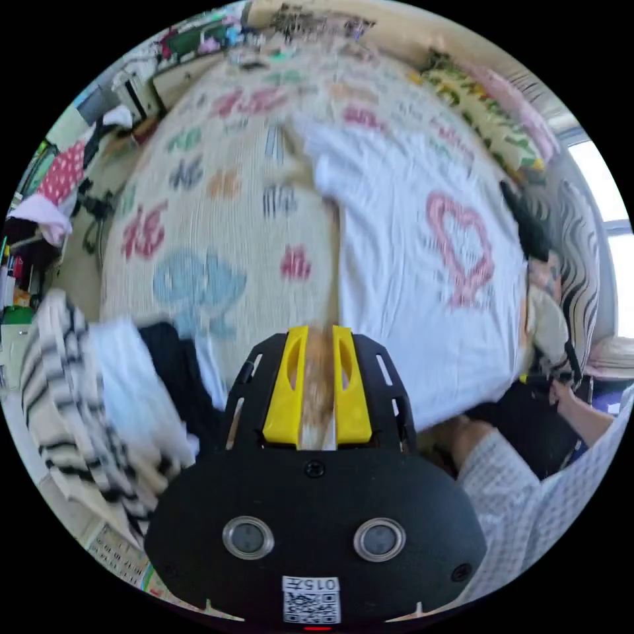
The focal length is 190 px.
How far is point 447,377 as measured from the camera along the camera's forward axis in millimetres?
361

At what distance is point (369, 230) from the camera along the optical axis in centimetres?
30.4

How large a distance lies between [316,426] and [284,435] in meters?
0.27

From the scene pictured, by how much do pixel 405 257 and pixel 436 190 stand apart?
9.52 inches

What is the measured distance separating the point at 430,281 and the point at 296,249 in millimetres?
272

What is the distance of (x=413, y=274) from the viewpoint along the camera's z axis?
1.073 feet

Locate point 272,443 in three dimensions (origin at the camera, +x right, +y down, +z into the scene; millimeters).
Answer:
(-18, 45, 60)

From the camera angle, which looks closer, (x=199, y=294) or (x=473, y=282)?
(x=199, y=294)

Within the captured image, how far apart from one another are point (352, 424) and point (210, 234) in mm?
336

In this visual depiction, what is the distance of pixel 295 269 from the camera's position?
291 millimetres

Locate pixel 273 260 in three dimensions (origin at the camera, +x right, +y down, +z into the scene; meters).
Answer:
(-0.077, -0.102, 0.284)

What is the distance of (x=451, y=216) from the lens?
34.7 cm

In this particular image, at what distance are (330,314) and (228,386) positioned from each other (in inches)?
8.27

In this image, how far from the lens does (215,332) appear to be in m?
0.27

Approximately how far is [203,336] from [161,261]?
0.16 metres

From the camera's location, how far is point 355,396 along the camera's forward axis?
7.5 centimetres

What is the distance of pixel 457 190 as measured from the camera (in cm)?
35.5

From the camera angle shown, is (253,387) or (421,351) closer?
(253,387)

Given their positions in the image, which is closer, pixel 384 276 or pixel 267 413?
pixel 267 413

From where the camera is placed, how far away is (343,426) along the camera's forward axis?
0.209ft

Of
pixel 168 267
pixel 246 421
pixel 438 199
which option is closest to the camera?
pixel 246 421

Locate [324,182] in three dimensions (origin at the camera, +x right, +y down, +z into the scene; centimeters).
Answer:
(0.6, -26.6, 29.1)

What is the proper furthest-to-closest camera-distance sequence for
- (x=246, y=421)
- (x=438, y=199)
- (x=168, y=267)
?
(x=438, y=199) > (x=168, y=267) > (x=246, y=421)
